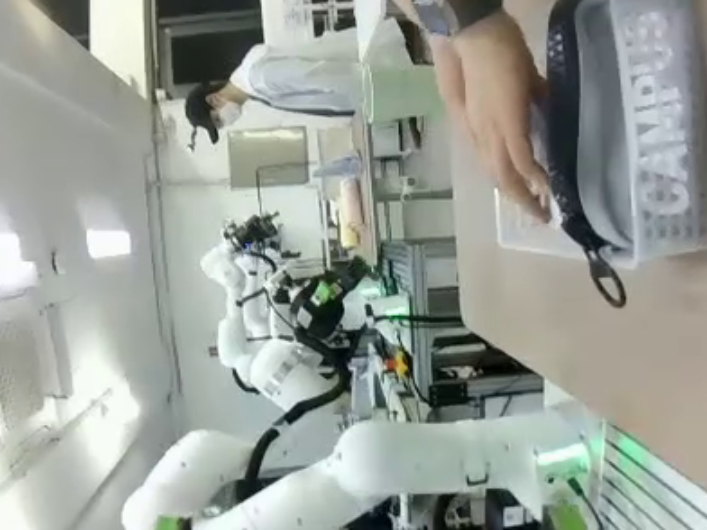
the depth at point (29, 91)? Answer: About 331cm.
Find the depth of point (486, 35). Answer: About 46cm.
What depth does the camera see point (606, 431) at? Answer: About 88cm.
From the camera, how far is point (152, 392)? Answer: About 499cm.
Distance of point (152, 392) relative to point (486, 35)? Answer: About 499cm.
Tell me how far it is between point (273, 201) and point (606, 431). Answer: About 528cm.
